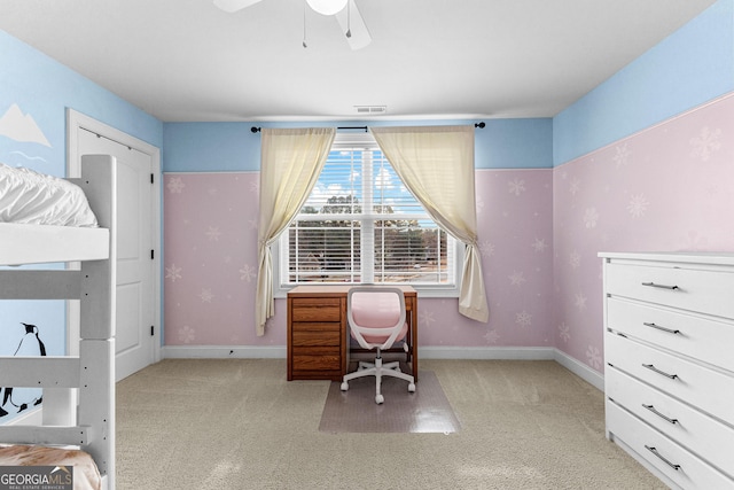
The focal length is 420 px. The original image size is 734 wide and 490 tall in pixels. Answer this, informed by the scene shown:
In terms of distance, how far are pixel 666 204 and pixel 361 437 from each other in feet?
7.72

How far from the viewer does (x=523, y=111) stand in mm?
3947

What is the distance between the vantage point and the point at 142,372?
382cm

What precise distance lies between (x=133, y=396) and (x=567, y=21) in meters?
3.91

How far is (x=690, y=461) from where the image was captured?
179 centimetres

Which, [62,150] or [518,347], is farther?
[518,347]

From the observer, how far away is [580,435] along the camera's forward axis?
8.27 feet

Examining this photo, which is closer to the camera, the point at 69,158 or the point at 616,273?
the point at 616,273

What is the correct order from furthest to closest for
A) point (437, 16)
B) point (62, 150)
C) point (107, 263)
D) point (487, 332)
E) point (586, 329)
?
point (487, 332) > point (586, 329) > point (62, 150) > point (437, 16) > point (107, 263)

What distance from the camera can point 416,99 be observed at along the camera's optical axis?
3.60 meters

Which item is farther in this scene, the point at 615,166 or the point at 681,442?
the point at 615,166

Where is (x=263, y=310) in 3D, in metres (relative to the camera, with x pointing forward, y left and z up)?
(4.08, 1.02, -0.64)

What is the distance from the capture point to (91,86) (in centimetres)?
319

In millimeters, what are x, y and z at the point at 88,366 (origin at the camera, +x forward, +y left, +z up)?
(1321, 884, -387)

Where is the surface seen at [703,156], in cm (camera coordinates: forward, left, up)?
(228, -185, 48)

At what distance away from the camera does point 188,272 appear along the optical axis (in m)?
4.23

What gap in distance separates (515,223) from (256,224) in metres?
2.60

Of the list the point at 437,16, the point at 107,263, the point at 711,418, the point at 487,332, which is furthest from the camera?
the point at 487,332

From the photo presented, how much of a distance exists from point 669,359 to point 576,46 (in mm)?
1943

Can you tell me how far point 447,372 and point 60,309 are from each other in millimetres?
3083

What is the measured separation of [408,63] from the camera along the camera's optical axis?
2912 mm

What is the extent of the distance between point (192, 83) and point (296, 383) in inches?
100

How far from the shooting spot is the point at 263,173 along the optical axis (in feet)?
13.5
